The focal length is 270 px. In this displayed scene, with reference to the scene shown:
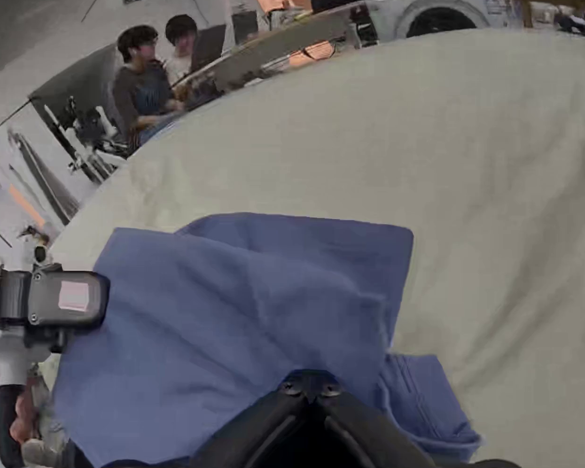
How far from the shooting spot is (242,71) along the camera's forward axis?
122.9cm

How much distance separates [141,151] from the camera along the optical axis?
0.979m

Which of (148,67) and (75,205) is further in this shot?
(75,205)

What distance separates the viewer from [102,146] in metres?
2.492

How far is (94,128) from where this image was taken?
7.765ft

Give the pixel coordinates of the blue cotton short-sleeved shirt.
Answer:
(230,324)

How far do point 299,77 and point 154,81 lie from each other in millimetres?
1241

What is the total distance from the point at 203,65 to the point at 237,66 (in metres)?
0.176

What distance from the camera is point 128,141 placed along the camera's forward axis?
1.481 metres

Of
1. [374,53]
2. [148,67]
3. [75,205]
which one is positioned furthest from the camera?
[75,205]

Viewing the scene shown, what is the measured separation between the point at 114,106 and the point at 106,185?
811 millimetres

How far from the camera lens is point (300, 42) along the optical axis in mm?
1025

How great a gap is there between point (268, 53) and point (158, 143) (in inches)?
26.37

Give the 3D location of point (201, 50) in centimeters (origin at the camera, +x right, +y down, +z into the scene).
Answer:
(-45.1, -89.7, 106.8)

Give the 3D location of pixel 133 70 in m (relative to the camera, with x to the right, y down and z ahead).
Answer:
(-0.958, -0.993, 1.241)

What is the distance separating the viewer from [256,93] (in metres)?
0.727

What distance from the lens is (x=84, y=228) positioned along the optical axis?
1.887 feet

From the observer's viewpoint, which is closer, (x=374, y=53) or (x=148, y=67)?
(x=374, y=53)
